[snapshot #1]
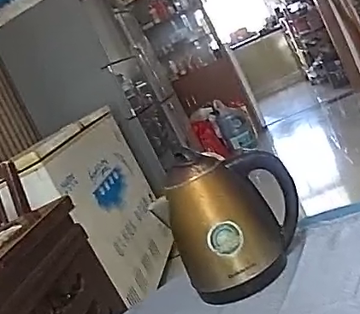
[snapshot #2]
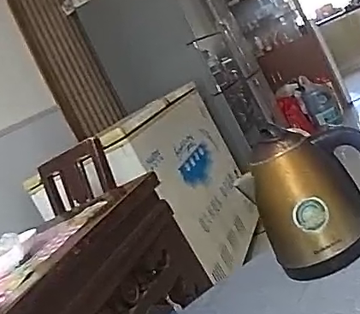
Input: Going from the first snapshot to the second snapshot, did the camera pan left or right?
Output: left
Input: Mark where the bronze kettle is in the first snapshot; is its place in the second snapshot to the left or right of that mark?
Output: right
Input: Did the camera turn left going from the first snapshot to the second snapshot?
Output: yes
